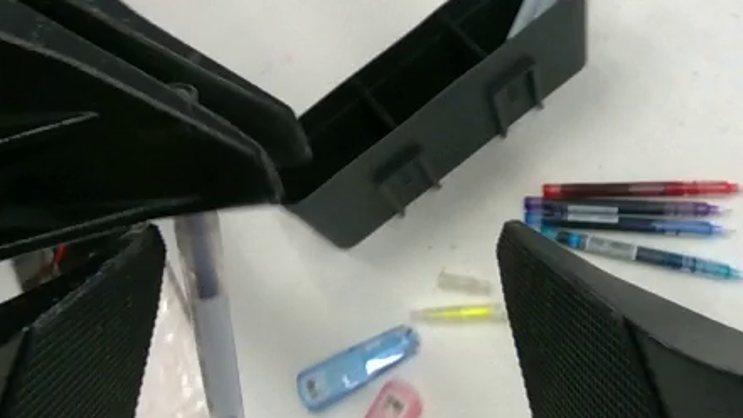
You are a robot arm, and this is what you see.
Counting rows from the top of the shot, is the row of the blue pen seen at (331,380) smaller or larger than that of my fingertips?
Larger.

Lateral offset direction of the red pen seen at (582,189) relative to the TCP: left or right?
right

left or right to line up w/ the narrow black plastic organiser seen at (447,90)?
right

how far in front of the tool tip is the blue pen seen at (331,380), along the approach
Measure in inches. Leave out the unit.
2.9

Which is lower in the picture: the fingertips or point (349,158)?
The fingertips.

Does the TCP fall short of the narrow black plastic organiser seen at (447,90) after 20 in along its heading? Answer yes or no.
No.

